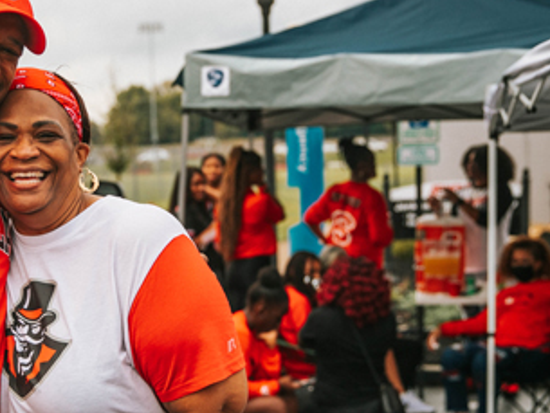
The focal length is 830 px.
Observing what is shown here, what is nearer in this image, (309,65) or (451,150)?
(309,65)

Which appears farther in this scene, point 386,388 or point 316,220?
point 316,220

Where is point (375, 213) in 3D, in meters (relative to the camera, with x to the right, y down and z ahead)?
(0.87, 0.06, 7.45)

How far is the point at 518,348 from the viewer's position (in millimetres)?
6074

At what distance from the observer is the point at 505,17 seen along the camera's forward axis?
21.9 ft

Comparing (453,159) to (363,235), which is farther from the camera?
(453,159)

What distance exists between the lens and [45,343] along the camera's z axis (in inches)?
70.1

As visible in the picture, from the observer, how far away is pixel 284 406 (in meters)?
5.15

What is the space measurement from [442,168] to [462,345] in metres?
16.1

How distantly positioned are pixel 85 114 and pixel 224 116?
6114 millimetres

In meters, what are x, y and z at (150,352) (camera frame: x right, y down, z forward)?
(-0.26, 0.31, 1.75)

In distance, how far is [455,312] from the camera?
37.0 ft

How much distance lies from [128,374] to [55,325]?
0.20m

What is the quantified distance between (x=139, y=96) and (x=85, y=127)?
143ft

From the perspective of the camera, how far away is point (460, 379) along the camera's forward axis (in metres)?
6.72

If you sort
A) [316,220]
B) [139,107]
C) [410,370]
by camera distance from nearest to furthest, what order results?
[410,370] < [316,220] < [139,107]

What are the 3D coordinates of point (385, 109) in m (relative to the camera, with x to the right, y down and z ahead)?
(1.08, -0.97, 8.51)

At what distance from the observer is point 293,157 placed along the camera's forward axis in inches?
401

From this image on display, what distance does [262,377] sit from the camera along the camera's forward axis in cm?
522

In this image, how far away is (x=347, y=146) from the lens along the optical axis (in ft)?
25.1

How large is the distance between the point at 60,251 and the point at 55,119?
1.02ft

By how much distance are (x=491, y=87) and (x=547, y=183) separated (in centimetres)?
1623

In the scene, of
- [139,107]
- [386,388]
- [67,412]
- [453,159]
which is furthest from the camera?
[139,107]
